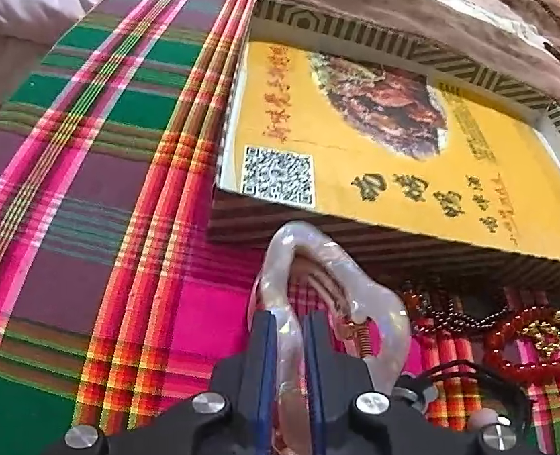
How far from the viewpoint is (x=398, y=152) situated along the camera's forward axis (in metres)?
0.26

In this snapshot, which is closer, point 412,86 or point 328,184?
point 328,184

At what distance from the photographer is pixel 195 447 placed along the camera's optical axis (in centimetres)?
6.7

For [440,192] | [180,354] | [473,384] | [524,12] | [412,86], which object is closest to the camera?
[180,354]

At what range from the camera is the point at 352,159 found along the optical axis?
0.25 meters

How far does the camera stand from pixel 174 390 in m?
0.14

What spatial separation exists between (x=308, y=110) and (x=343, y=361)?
0.20 meters

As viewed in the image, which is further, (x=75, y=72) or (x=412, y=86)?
(x=412, y=86)

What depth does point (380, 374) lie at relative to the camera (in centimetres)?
12.1

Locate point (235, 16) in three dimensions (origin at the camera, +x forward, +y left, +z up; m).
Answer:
(0.346, 0.043, 0.195)

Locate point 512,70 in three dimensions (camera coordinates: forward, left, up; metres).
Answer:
(0.669, -0.452, 0.304)

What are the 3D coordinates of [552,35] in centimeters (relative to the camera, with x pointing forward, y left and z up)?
(105.6, -91.7, 64.1)

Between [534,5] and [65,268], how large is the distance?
5.475 ft

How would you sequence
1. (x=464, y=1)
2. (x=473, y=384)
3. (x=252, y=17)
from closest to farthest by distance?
(x=473, y=384) → (x=252, y=17) → (x=464, y=1)

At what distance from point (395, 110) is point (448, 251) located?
15.3cm

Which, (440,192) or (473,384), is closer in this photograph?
(473,384)

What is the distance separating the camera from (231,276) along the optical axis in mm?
179

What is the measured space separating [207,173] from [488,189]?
0.19 m

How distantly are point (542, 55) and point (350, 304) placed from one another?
104.6 centimetres

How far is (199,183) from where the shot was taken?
208 mm

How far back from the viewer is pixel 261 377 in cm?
9.0

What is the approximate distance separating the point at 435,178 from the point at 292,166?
0.10 m

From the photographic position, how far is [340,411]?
0.263 feet
